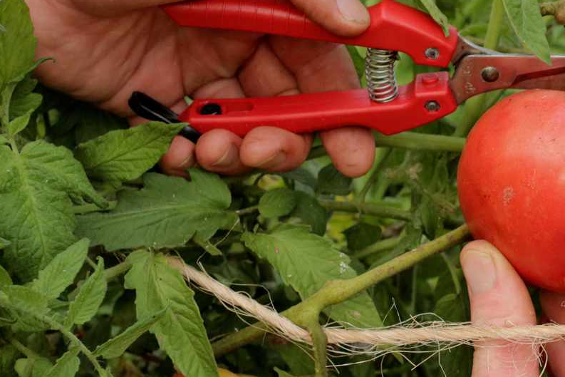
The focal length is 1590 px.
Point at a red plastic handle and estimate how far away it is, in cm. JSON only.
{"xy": [298, 24], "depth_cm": 57.6}
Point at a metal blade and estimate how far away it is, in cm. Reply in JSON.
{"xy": [529, 72], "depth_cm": 58.5}
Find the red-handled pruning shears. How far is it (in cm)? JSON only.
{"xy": [380, 72], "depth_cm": 59.1}
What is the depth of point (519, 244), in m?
0.548
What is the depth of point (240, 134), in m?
0.599
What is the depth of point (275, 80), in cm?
63.6
